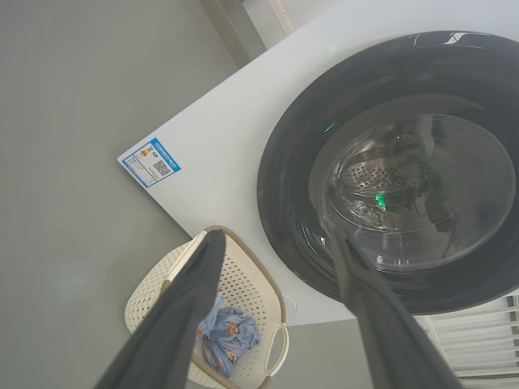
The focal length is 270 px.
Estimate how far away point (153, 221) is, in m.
0.534
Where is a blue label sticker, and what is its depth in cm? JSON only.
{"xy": [152, 165], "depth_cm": 46.0}
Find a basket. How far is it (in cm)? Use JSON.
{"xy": [250, 292], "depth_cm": 58.6}
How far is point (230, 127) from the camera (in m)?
0.392
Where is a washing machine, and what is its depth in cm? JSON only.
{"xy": [416, 128], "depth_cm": 37.6}
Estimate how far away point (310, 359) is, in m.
0.865
